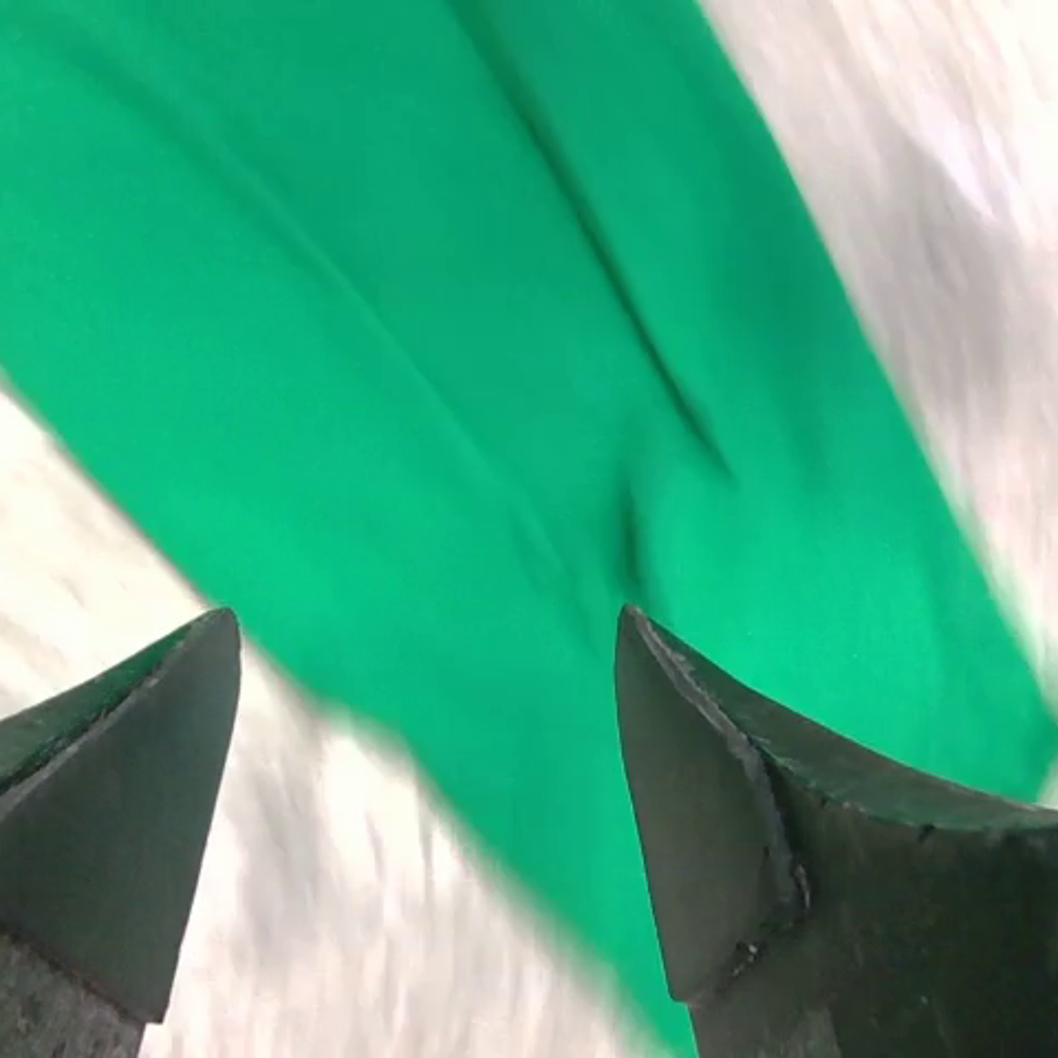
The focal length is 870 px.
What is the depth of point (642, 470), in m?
0.327
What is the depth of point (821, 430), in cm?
35.1
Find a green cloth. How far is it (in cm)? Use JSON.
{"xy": [433, 314], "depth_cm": 30.1}
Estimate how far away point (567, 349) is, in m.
0.316
